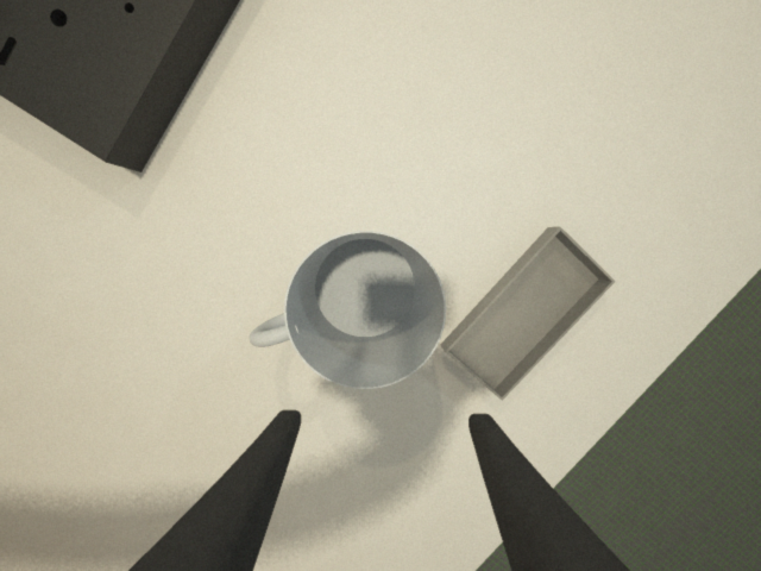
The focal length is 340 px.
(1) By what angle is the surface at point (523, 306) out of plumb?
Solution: about 90°
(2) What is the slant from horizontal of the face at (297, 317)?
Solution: about 87°
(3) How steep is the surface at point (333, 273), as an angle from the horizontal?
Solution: about 0°
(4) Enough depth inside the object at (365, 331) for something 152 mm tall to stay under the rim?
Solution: no
